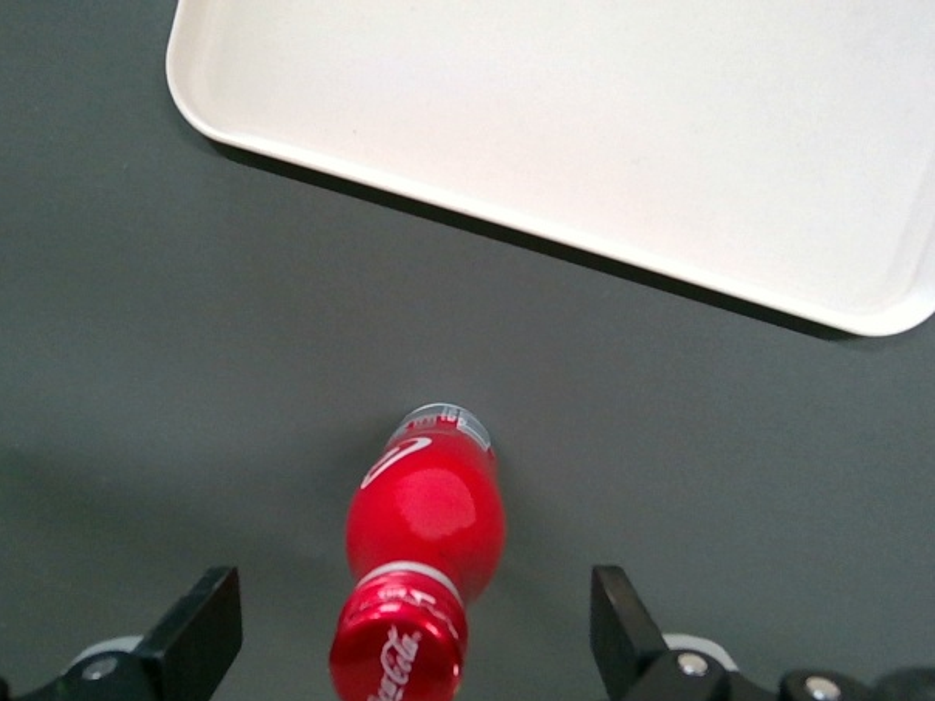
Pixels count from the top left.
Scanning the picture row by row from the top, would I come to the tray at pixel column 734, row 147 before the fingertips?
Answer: Yes.
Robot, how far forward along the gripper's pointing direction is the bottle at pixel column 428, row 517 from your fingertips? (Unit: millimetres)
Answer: Roughly 15 mm.
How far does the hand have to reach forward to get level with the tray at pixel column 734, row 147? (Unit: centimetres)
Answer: About 15.0 cm along the axis.
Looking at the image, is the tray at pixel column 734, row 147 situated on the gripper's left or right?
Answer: Right!
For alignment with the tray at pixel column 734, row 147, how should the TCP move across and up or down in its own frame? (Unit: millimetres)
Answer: Shift 147 mm right and 143 mm up.
